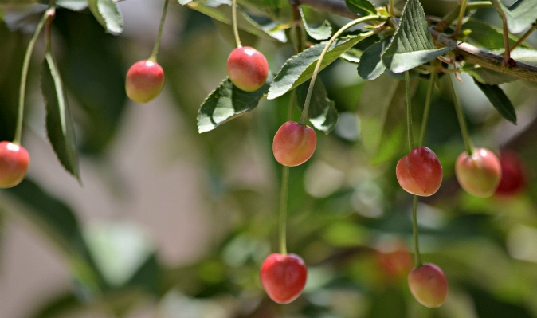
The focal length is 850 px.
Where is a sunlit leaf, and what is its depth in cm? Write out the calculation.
Position in the image: (227, 104)
Endpoints: (197, 120), (271, 79)
Apparent size = √((271 - 197)² + (120 - 79)²) = 85 px
Actual size ≈ 2.5 cm
Depth = focal length · actual size / apparent size = 850 · 2.5 / 85 = 25.0 cm
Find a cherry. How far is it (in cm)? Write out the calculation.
Position in the image: (284, 276)
Endpoints: (282, 254), (284, 303)
Apparent size = √((284 - 282)² + (303 - 254)²) = 49 px
Actual size ≈ 1.7 cm
Depth = focal length · actual size / apparent size = 850 · 1.7 / 49 = 29.5 cm
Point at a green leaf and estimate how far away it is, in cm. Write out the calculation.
Position in the image: (59, 116)
Endpoints: (48, 48), (80, 182)
Apparent size = √((80 - 48)² + (182 - 48)²) = 138 px
Actual size ≈ 4.4 cm
Depth = focal length · actual size / apparent size = 850 · 4.4 / 138 = 27.1 cm
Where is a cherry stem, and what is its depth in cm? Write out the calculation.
Position in the image: (25, 71)
Endpoints: (13, 143), (51, 1)
Apparent size = √((51 - 13)² + (143 - 1)²) = 147 px
Actual size ≈ 4.8 cm
Depth = focal length · actual size / apparent size = 850 · 4.8 / 147 = 27.8 cm
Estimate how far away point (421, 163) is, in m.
0.253
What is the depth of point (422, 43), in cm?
23.3
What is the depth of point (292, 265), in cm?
29.3
